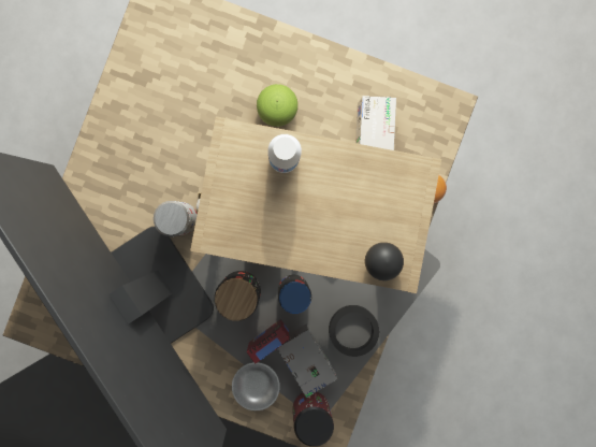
Depth check: which is nearer the camera, the ball near (383,261) or the can near (313,419)? Format: JSON
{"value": "ball"}
Camera-to-box near (376,121) range in millimeters? Format: JSON
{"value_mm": 1126}
Which is further off, the spot at pixel (155,269) or the spot at pixel (503,384)? Format: JSON
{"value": "spot at pixel (503,384)"}
Can you tell me whether the spot at pixel (435,311) or the spot at pixel (375,132) is closer to the camera? Format: JSON
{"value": "spot at pixel (375,132)"}
Give an estimate of the distance between the spot at pixel (435,311) and the ball near (383,261). I need it in millimeters. Format: JSON
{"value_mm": 1072}
Is the spot at pixel (426,70) nearer the camera than the spot at pixel (291,107), or is it the reverse? Format: JSON
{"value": "spot at pixel (291,107)"}
Calculate the distance from the box near (376,121) to the spot at pixel (27,154). I need it in millimeters. Format: JSON
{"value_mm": 1195}
